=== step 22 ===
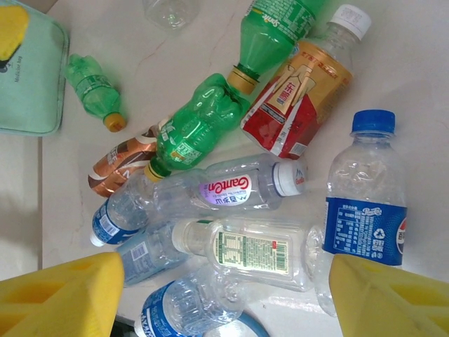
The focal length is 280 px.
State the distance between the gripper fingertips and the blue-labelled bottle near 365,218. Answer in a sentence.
Distance from the claw tips to the blue-labelled bottle near 365,218 is estimated at 13.4 cm.
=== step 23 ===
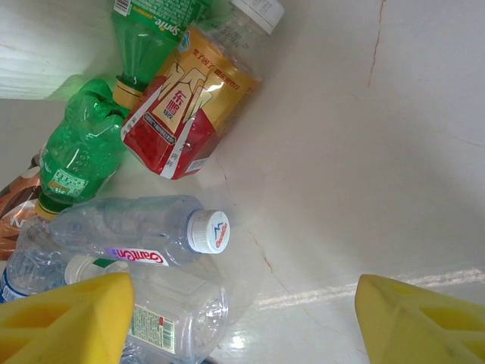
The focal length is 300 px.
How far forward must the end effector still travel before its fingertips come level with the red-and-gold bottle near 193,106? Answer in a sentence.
Moving straight along its axis, the tool tip reaches the level of the red-and-gold bottle near 193,106 after 11.7 cm.
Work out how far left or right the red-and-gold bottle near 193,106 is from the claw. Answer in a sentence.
Seen from the wrist camera, the red-and-gold bottle near 193,106 is offset from the fingertips by 3.2 cm to the left.
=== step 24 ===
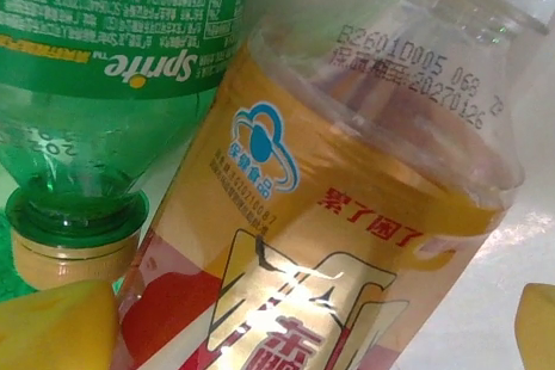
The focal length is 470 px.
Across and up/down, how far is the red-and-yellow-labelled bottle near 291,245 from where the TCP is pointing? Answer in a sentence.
The end effector points straight at the red-and-yellow-labelled bottle near 291,245 after shifting 0.4 cm to the left and 2.5 cm up.
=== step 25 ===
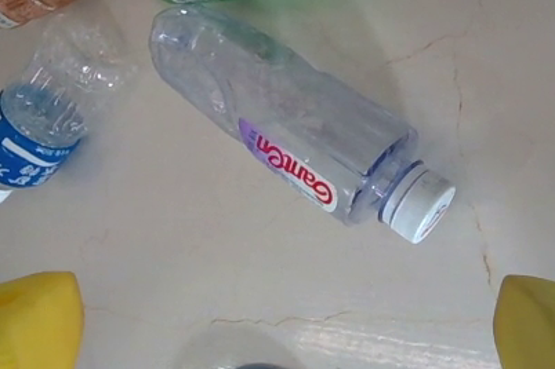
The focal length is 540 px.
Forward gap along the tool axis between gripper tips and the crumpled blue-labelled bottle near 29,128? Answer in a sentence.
The approach-axis offset between the TCP and the crumpled blue-labelled bottle near 29,128 is 24.0 cm.
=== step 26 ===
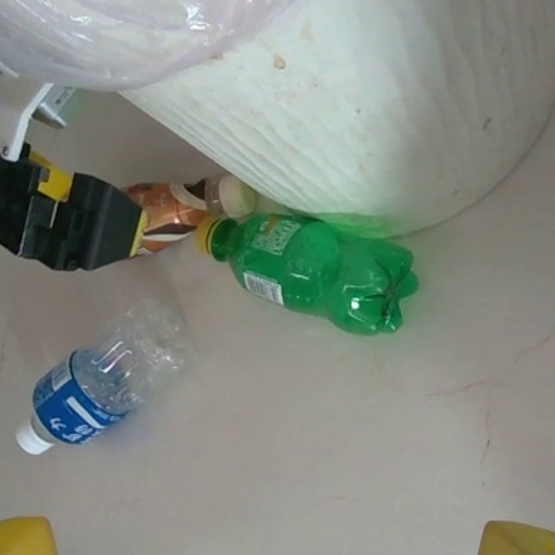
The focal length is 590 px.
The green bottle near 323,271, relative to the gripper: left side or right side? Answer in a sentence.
Relative to the gripper, the green bottle near 323,271 is on the right.
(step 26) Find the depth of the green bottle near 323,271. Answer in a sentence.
Along the camera's viewing axis, the green bottle near 323,271 is 35.1 cm out.
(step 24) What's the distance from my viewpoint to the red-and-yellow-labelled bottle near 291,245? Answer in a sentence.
The red-and-yellow-labelled bottle near 291,245 lies at roughly 7.2 cm from the camera.
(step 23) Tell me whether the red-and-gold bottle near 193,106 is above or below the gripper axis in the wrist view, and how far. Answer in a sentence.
The up/down offset of the red-and-gold bottle near 193,106 from the tool axis, in the gripper's frame, is 3.1 cm up.
